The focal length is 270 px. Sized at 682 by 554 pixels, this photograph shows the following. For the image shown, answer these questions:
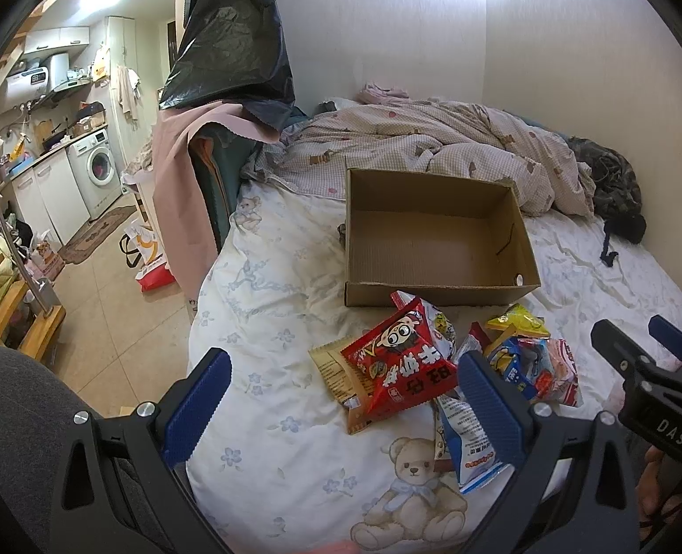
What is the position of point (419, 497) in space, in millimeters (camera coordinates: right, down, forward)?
(76, 214, 191)

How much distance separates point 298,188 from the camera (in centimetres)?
68.2

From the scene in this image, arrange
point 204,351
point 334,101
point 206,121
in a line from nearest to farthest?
point 204,351, point 206,121, point 334,101

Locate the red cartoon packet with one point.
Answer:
(401, 366)

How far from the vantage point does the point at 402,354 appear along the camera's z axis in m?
0.240

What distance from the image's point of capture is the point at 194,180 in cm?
51.8

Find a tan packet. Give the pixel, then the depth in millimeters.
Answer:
[337, 379], 284 millimeters

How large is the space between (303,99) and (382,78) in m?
0.533

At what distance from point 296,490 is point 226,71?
3.487ft

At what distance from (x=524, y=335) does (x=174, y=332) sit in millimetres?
1084

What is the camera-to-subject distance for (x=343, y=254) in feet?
1.618

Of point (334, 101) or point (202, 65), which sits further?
point (334, 101)

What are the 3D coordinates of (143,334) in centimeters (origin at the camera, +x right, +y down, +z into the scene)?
(-81.2, 23.9, 88.3)

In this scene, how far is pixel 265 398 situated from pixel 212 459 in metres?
0.099

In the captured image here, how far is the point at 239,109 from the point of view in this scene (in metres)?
0.568

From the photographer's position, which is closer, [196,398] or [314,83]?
[196,398]

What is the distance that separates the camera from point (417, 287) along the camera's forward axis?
311mm

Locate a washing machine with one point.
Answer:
(99, 163)

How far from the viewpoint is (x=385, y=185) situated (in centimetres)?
41.0

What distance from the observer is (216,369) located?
0.092m
